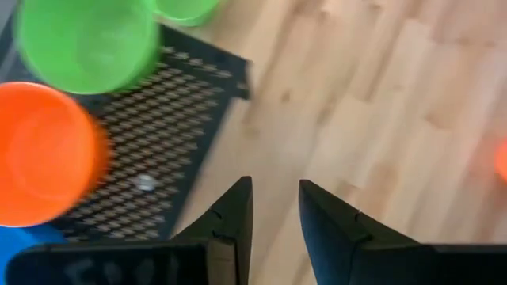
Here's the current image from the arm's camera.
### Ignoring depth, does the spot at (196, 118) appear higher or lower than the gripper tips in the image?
higher

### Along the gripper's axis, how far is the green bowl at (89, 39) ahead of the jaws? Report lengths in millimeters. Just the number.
183

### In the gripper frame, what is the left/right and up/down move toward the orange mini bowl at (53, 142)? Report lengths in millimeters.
210 to the left / 28 down

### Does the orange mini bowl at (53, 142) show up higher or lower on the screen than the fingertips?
higher

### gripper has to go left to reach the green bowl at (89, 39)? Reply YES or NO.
YES

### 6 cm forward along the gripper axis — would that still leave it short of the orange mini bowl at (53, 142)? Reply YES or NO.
YES

